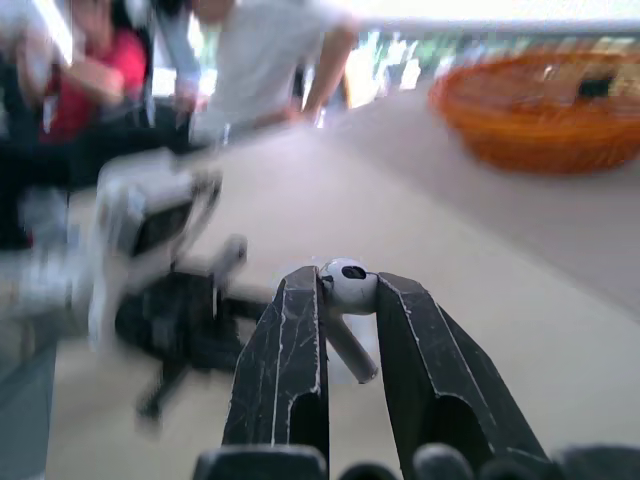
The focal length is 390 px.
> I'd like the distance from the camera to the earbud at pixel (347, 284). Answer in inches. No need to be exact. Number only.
4
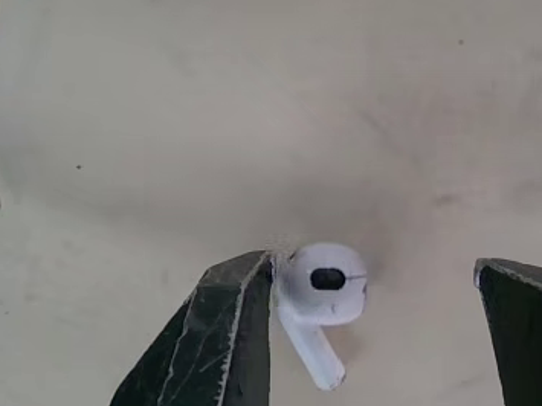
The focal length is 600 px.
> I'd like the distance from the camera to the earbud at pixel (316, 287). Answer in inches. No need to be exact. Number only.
4
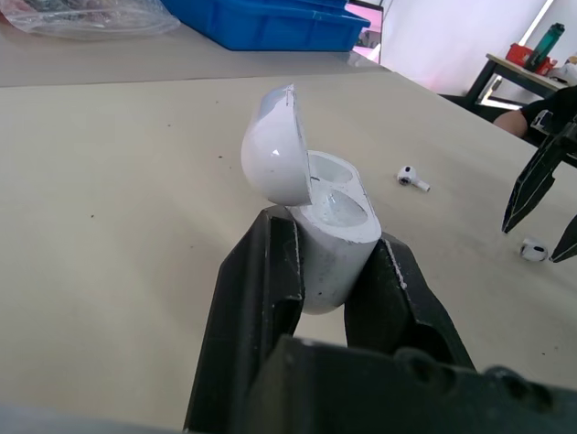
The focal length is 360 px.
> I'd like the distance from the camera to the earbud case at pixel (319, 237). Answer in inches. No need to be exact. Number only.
3
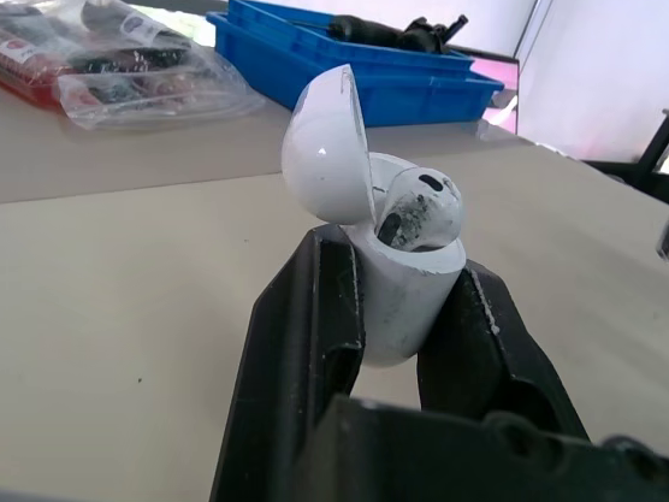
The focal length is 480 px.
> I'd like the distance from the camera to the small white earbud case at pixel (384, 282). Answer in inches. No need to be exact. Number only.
3
